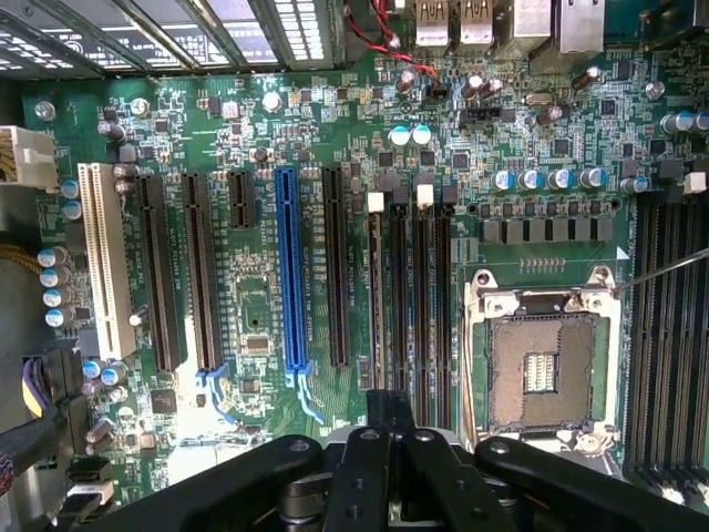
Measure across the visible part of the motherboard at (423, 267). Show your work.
Real span ≈ 27.1 cm
Opposite edges: (48, 289), (635, 256)
Span in the image = √((635 - 48)² + (289 - 256)²) = 588 px
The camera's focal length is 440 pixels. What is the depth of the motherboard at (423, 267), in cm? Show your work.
Distance from the camera = focal length × real span / span in the image = 440 × 27.1 / 588 = 20.3 cm
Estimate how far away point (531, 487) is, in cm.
9.1
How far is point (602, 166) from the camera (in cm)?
19.8
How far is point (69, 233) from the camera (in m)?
0.196
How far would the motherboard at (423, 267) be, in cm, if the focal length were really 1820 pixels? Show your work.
Distance from the camera = focal length × real span / span in the image = 1820 × 27.1 / 588 = 83.9 cm
